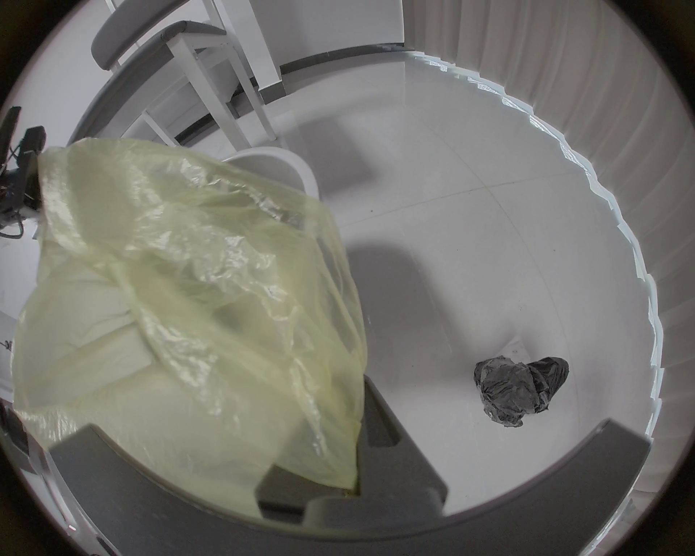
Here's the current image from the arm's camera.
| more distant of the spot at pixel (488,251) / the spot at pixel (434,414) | The spot at pixel (488,251). |
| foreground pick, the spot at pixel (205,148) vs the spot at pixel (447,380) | The spot at pixel (447,380). |
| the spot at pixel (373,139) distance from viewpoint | 49.0 centimeters. |
